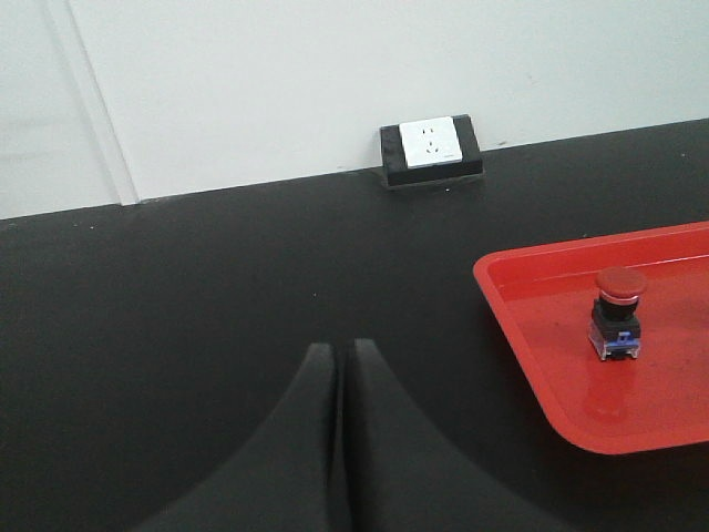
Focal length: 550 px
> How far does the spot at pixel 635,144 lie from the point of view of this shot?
roughly 85.3 centimeters
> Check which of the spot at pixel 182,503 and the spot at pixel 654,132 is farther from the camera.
the spot at pixel 654,132
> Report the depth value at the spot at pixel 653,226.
roughly 64.5 centimeters
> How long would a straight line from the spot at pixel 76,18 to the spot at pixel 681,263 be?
roughly 83.5 centimeters
